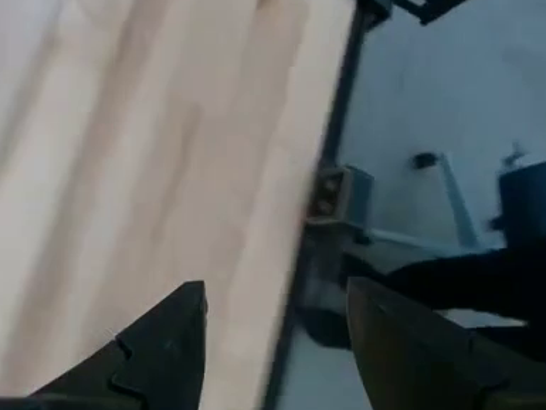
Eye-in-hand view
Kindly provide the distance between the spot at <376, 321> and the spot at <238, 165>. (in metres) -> ~0.283 metres
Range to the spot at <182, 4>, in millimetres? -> ~363 millimetres
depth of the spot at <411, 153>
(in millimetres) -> ~1650 millimetres
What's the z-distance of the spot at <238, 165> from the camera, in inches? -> ~14.3 inches
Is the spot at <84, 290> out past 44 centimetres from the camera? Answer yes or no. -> No
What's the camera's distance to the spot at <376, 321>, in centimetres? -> ~9.0 centimetres
